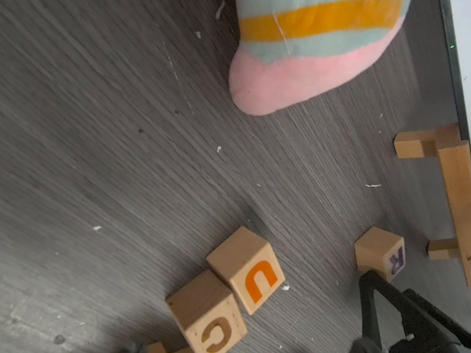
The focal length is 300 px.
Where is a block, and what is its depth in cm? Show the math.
Location: (245, 262)
Edge pixels: (226, 239), (271, 294)
Apparent size = √((271 − 226)² + (294 − 239)²) = 71 px
Real size ≈ 3.9 cm
Depth = focal length × real size / apparent size = 300 × 3.9 / 71 = 16.5 cm
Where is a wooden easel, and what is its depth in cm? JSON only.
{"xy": [416, 144], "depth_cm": 25.6}
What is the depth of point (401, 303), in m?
0.218
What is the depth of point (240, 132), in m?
0.174
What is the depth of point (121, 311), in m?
0.153
